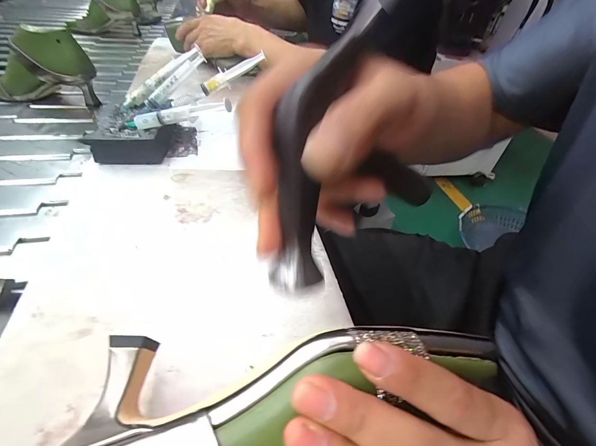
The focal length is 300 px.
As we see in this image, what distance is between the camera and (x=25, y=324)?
0.21 meters

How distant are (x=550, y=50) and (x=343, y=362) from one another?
0.31 m

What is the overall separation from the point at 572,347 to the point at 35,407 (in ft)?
1.17

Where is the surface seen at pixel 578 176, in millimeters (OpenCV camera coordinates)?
(211, -35, 223)

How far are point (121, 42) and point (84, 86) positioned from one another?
0.55 m

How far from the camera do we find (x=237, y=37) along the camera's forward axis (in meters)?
0.59

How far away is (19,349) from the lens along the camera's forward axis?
0.654ft

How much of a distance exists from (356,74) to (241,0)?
717mm

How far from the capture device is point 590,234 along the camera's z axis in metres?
0.21

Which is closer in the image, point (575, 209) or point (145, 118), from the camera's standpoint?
point (575, 209)

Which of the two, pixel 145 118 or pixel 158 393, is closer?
pixel 158 393

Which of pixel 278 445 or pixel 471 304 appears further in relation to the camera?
pixel 471 304

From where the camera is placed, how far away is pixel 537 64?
26.6cm

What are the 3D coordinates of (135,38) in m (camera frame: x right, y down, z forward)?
(-0.549, -0.626, 1.008)

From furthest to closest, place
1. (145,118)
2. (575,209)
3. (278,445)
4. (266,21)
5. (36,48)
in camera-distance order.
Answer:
1. (266,21)
2. (36,48)
3. (145,118)
4. (575,209)
5. (278,445)

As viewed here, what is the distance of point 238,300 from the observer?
9.96 inches

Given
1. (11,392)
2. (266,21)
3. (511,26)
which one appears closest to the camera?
(11,392)

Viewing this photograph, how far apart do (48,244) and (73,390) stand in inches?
8.85

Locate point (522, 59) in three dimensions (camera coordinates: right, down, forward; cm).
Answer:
(21.2, -15.5, 28.1)

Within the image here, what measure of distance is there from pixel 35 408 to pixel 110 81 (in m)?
0.76

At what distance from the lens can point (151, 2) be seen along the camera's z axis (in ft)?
4.19

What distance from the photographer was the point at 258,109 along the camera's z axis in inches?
5.49

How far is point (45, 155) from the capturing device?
18.09 inches
